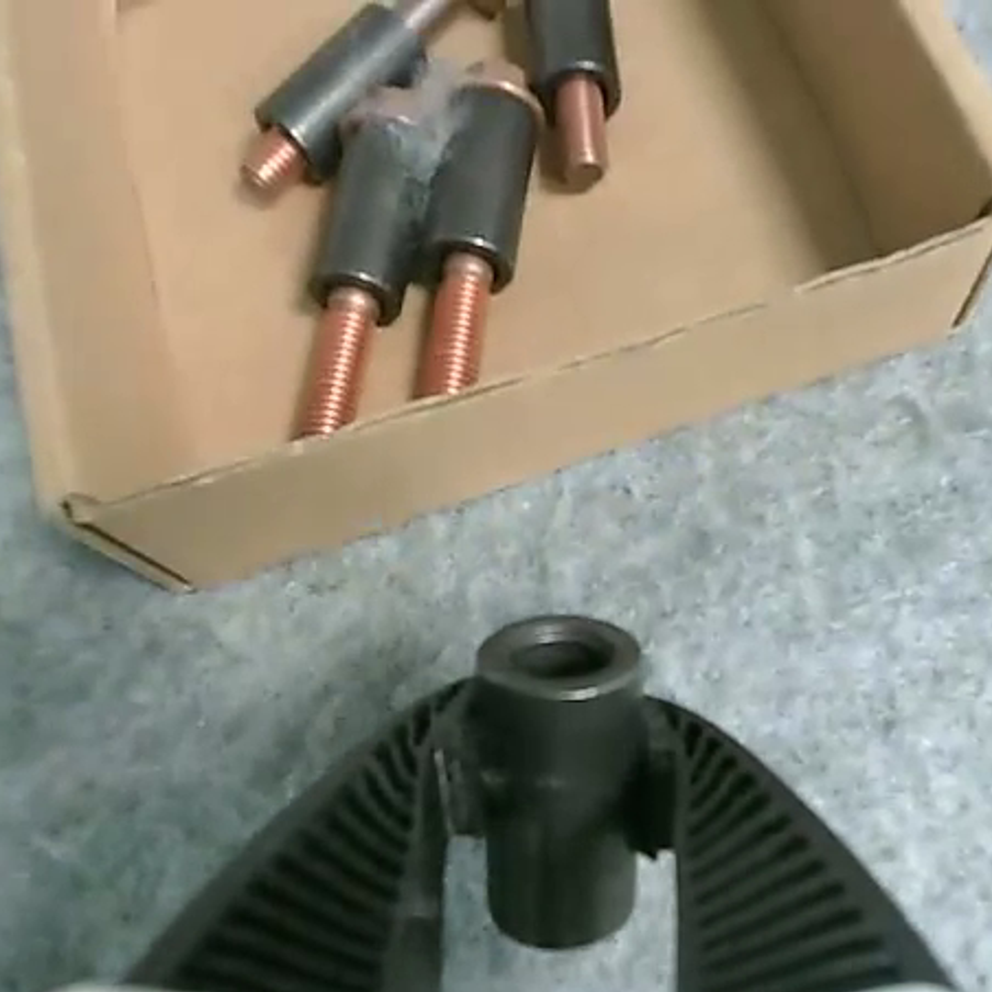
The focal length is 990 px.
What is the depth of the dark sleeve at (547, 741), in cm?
11.9
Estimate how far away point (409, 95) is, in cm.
19.2
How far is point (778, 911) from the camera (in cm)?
8.7
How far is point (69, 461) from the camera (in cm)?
14.0
